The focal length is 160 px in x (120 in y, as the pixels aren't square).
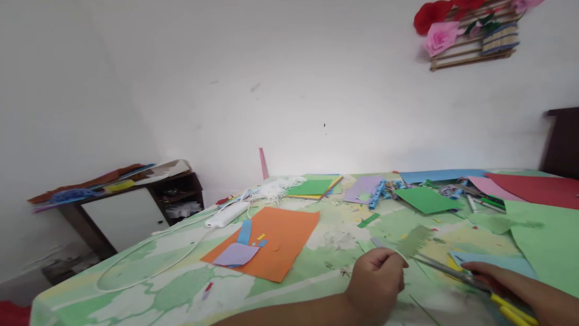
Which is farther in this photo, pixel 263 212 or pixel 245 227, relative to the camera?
pixel 263 212

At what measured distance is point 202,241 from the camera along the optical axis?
46.7 centimetres

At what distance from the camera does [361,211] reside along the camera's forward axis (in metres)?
0.46

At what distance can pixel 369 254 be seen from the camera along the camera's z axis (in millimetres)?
208

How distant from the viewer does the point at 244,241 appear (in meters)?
0.42

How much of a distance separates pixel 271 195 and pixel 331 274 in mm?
439

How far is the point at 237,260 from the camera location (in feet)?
1.18

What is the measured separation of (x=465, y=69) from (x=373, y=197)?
0.70 meters

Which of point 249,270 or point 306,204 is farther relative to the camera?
point 306,204

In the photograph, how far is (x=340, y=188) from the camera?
2.200 ft

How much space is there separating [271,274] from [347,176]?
2.155ft

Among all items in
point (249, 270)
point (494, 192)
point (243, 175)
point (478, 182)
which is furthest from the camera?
point (243, 175)

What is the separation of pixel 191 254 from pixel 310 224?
0.31 meters

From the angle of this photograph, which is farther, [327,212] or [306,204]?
[306,204]

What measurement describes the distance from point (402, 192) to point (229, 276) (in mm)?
541

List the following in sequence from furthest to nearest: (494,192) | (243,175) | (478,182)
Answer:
1. (243,175)
2. (478,182)
3. (494,192)

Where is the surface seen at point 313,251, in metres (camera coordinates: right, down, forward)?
(0.051, 0.249, 0.335)

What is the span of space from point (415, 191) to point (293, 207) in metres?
0.41

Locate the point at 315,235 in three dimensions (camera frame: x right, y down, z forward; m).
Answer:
(0.065, 0.235, 0.386)

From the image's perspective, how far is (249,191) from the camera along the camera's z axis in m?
0.77

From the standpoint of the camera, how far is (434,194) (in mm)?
457

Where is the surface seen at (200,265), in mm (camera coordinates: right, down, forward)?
(-190, 295, 368)

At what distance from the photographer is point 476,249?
257 millimetres
